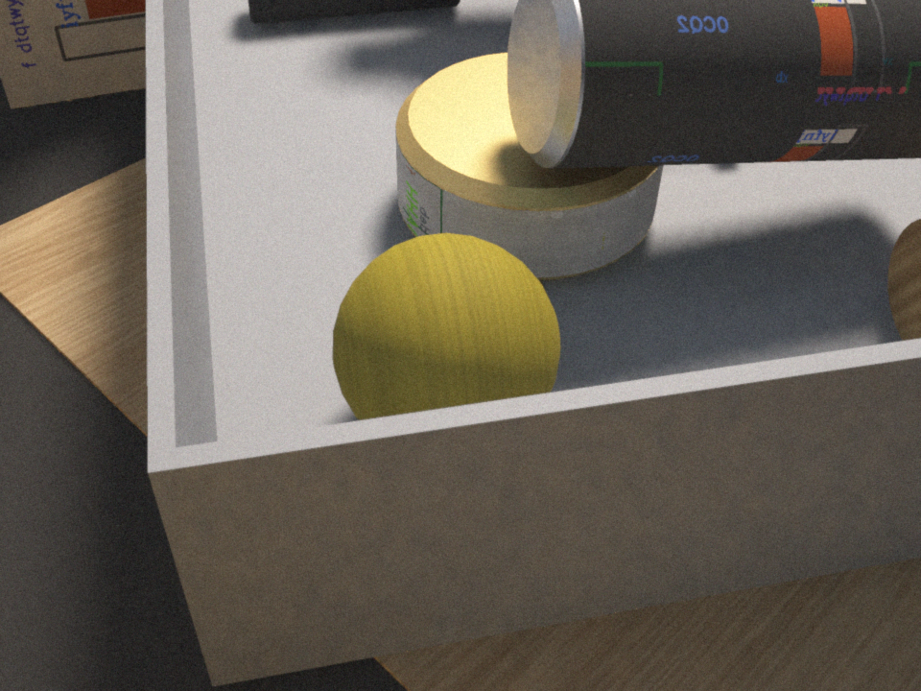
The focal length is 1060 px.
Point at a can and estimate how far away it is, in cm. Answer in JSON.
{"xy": [505, 185], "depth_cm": 30.4}
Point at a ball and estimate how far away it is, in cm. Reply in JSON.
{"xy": [443, 329], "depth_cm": 23.9}
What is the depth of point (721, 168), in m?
0.372
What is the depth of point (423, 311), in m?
0.240
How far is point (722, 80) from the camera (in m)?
0.277
